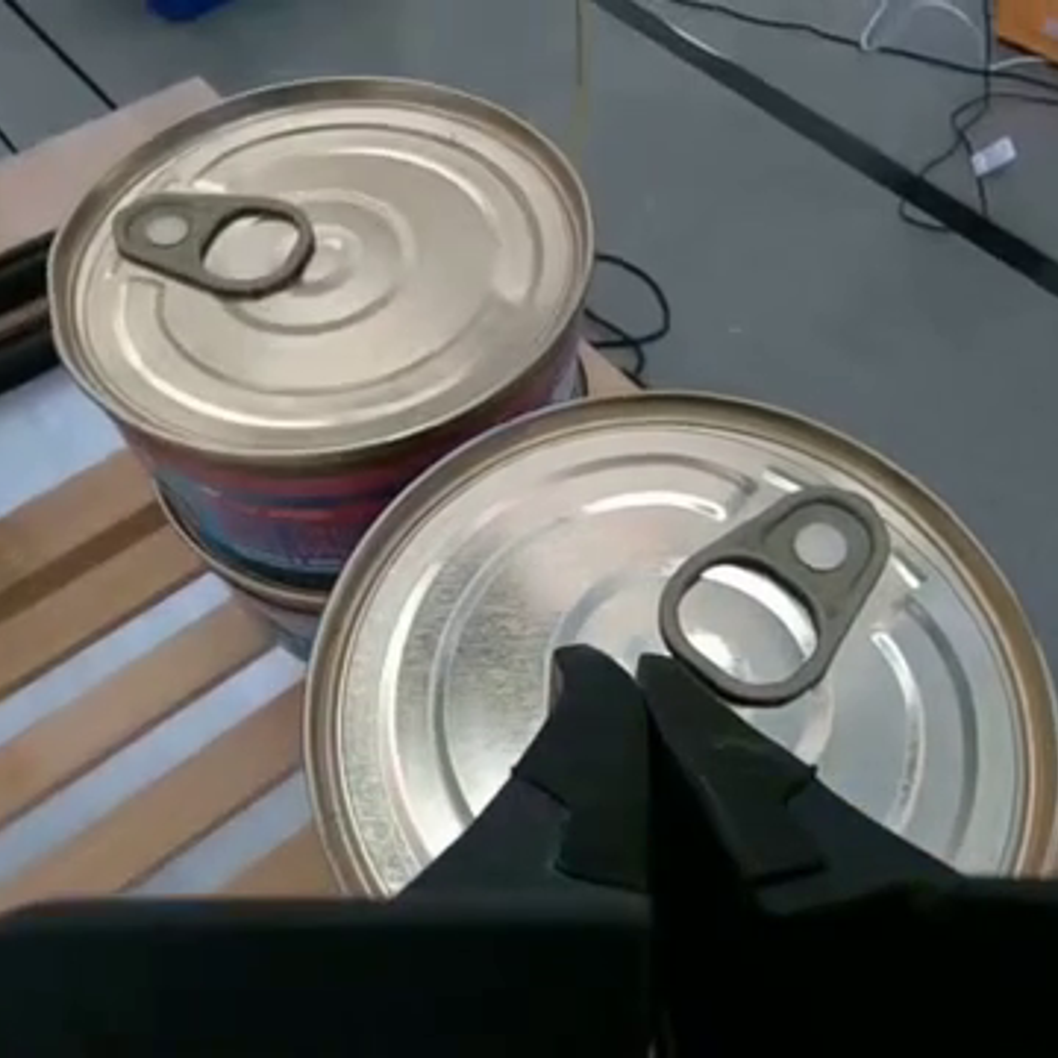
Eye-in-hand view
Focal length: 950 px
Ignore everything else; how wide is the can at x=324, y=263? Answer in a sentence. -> I'd estimate 8.5 centimeters.
